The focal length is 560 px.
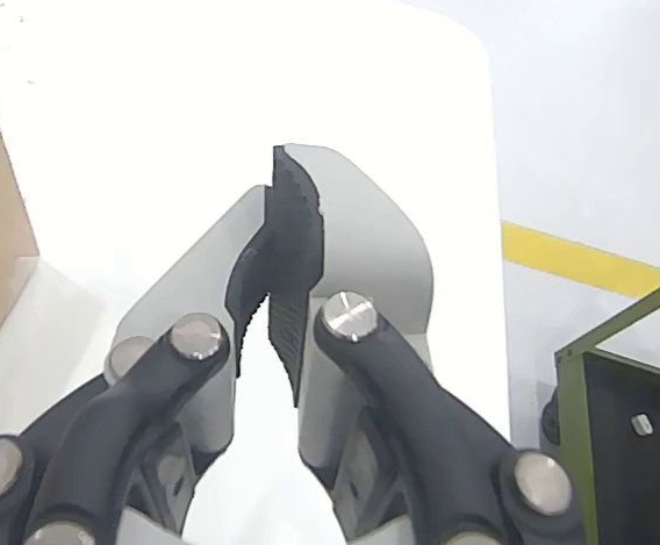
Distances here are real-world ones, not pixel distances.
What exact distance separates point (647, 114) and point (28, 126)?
183.2 centimetres

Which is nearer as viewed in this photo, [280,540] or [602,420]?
[280,540]

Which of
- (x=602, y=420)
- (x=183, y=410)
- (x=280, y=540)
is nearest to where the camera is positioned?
(x=183, y=410)

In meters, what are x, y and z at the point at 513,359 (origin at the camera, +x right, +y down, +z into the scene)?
(0.338, 0.167, 1.129)

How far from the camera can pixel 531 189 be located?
1.421 m

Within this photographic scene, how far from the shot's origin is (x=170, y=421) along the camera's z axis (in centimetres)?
8.1

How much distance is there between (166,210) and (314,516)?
219mm

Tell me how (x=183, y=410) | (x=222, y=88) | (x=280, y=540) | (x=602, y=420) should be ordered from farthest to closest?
1. (x=602, y=420)
2. (x=222, y=88)
3. (x=280, y=540)
4. (x=183, y=410)

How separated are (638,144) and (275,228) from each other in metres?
1.790

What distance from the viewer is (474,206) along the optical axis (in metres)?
0.460

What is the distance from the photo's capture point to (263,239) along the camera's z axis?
0.368 ft

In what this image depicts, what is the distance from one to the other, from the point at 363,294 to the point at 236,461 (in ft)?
0.800

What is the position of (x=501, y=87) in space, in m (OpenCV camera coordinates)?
(0.495, -0.543, 1.641)

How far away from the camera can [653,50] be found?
196.2 cm

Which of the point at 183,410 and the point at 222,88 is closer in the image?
the point at 183,410

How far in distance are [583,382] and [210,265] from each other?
964 millimetres

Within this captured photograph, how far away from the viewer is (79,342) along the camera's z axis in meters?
0.325

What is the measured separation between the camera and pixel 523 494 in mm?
74

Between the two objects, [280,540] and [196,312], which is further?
[280,540]

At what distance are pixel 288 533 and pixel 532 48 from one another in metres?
1.852

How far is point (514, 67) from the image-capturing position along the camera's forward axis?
1707mm

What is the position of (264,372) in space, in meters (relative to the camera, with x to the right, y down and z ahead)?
(-0.044, 0.060, 0.343)

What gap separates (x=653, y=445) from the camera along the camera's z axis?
36.37 inches
